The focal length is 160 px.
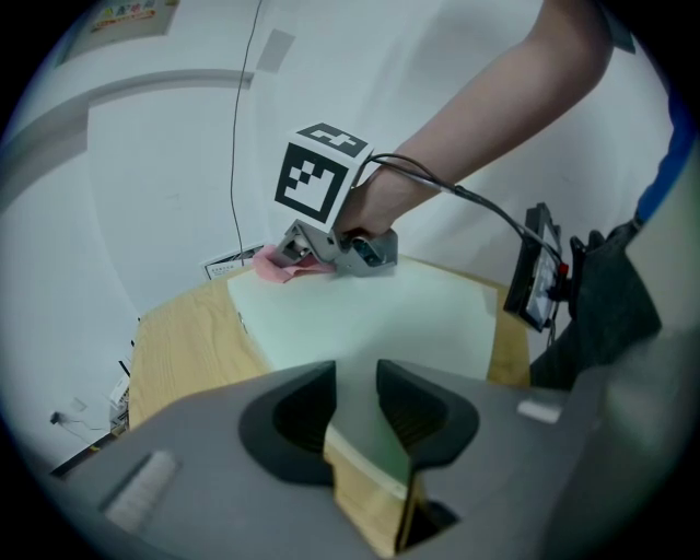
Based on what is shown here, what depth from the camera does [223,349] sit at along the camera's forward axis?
0.592ft

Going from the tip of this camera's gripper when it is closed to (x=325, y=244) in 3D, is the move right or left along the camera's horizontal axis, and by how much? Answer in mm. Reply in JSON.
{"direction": "left", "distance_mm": 34}

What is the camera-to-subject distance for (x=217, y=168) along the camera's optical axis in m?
0.465

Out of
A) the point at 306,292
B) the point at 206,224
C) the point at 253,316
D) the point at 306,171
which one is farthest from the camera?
the point at 206,224

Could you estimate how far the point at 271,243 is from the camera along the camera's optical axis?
29.68 inches

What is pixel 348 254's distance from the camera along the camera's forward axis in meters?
0.189

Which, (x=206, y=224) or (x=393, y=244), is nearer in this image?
(x=393, y=244)

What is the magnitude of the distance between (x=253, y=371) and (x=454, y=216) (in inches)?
17.46

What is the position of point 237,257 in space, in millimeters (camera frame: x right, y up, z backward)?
(-516, 99, -655)

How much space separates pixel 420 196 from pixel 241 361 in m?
0.269

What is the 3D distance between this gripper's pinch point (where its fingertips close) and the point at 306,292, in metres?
0.111

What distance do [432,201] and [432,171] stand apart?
0.834 ft

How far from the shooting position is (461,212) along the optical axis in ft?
0.990

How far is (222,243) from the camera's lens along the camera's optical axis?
594 mm

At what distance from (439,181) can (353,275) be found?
147 mm

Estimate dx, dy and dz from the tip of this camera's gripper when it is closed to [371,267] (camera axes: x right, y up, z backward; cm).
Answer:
(1.5, 6.8, -9.1)

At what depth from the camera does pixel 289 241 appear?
0.580 feet

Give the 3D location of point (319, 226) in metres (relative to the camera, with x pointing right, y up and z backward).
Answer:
(-0.028, 0.046, -0.139)

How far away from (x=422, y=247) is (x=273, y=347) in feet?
1.259

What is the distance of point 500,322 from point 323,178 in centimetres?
30.8

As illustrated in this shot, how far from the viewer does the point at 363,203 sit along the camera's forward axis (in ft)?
0.501

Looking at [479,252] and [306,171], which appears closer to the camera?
[306,171]

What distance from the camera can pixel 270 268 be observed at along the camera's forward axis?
22.0 cm

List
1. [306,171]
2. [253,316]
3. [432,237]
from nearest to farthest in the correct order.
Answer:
[306,171], [253,316], [432,237]

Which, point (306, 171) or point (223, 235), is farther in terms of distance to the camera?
point (223, 235)

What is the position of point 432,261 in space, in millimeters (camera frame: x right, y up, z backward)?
(201, 44, -388)

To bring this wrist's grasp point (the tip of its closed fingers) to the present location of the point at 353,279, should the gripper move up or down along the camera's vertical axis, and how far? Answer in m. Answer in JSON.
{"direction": "up", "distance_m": 0.053}
